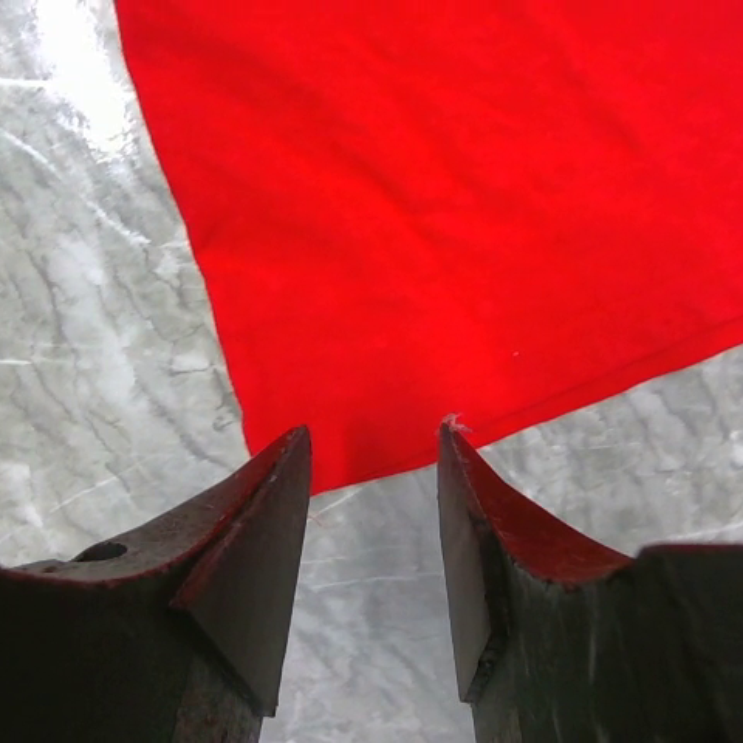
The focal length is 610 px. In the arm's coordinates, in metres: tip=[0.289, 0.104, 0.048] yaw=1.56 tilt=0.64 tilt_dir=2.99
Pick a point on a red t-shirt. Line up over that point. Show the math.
Red t-shirt: pixel (505, 203)
Where the gripper would land: (364, 397)
Gap right in the image ≈ 0.042 m
Gap up in the image ≈ 0.057 m
Image right, in the arm's axes = (cos(yaw), sin(yaw)) = (cos(1.56), sin(1.56)) = (0.011, 1.000)
Image up, in the arm's axes = (-sin(yaw), cos(yaw)) = (-1.000, 0.011)
Move = gap right × image right + gap up × image up = 0.042 × (0.011, 1.000) + 0.057 × (-1.000, 0.011) = (-0.057, 0.043) m
Target = tip + move = (0.289, 0.104) + (-0.057, 0.043) = (0.232, 0.147) m
Length of the move = √((-0.057)² + 0.043²) = 0.071 m
Lined up before the move (within 0.02 m)? 0.071 ≥ 0.02, so no
